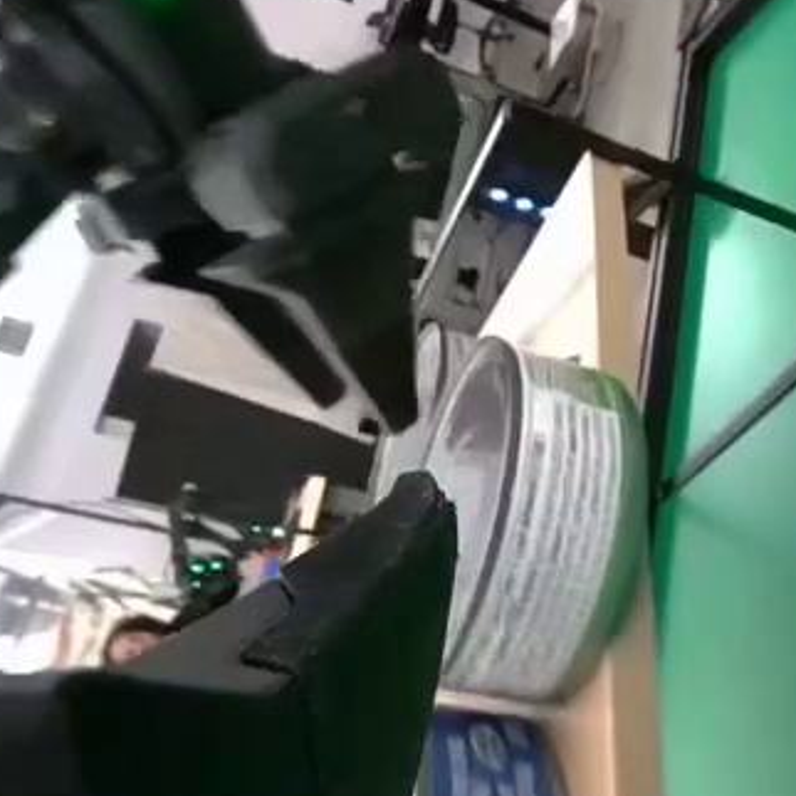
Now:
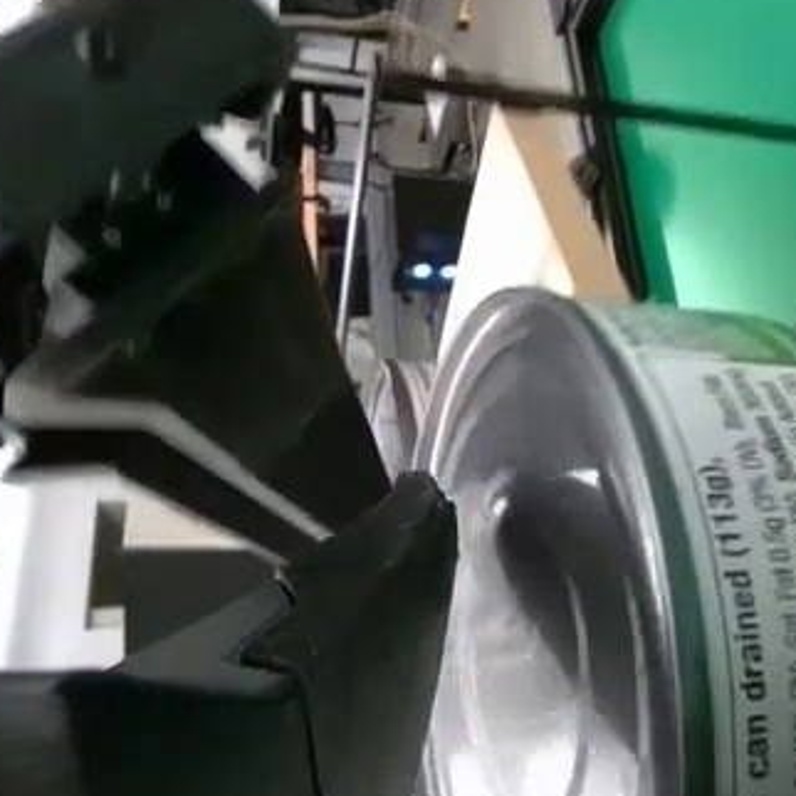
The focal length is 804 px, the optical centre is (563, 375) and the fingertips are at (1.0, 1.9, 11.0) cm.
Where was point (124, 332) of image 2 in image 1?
[297, 252]
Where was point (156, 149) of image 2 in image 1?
[372, 173]
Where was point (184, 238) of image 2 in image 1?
[354, 206]
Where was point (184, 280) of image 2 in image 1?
[341, 230]
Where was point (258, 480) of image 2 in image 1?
[337, 354]
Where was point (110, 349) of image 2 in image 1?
[287, 260]
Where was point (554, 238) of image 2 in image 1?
[595, 263]
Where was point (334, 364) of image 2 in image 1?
[405, 300]
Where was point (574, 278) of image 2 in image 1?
[598, 298]
